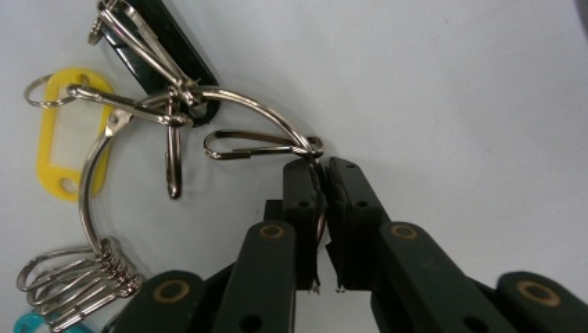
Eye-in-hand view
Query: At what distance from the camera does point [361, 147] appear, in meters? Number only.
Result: 0.104
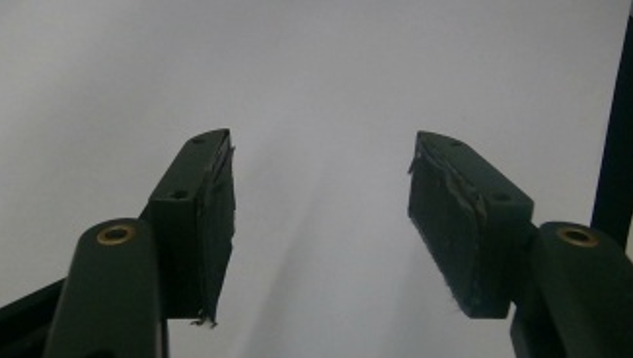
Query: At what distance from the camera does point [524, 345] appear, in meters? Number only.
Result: 0.073
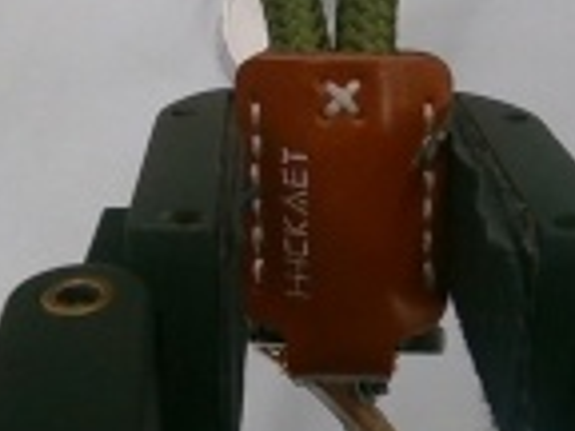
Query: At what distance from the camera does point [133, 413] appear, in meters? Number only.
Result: 0.063
